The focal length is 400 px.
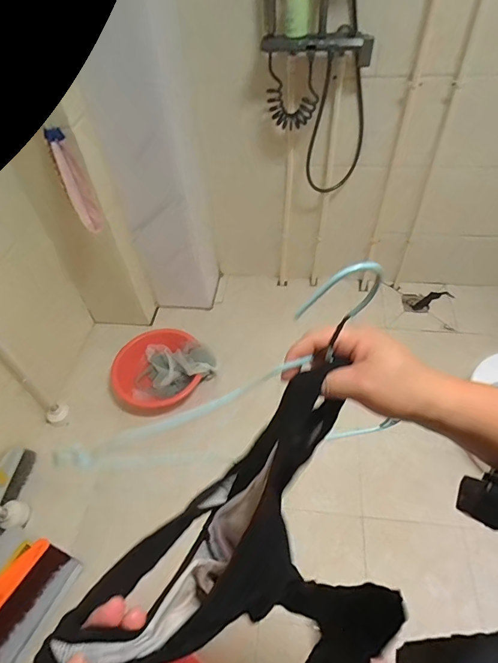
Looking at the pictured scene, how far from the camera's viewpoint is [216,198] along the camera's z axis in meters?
1.62

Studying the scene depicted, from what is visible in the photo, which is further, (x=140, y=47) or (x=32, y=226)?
(x=32, y=226)

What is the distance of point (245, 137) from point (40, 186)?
0.74 m

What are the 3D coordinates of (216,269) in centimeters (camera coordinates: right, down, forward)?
(-14.8, -28.7, 184.1)

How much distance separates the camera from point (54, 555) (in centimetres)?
118.8

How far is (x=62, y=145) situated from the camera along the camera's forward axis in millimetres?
1113

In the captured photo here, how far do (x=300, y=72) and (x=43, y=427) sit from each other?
4.846ft

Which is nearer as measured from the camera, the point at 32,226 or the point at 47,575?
the point at 47,575

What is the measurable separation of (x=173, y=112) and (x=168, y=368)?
3.011 feet

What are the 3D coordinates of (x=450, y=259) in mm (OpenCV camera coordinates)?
(891, -316, 1758)

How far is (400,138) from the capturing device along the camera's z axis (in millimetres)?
1400

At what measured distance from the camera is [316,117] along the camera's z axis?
1.30 metres

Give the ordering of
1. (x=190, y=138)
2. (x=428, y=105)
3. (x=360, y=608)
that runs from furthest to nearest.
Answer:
(x=190, y=138) > (x=428, y=105) > (x=360, y=608)

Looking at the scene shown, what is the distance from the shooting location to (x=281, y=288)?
193.2 centimetres

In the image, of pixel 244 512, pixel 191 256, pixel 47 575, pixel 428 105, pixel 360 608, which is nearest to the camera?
pixel 244 512

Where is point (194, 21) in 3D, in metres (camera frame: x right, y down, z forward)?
(-0.158, -0.893, 1.146)

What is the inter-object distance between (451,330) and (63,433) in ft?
5.41

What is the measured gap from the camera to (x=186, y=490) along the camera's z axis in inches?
53.49

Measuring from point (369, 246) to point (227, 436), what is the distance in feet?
3.37

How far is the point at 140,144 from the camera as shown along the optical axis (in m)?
1.40

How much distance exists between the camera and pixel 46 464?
1.36m

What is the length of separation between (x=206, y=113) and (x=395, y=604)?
1.44 meters

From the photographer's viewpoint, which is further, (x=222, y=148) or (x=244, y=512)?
(x=222, y=148)
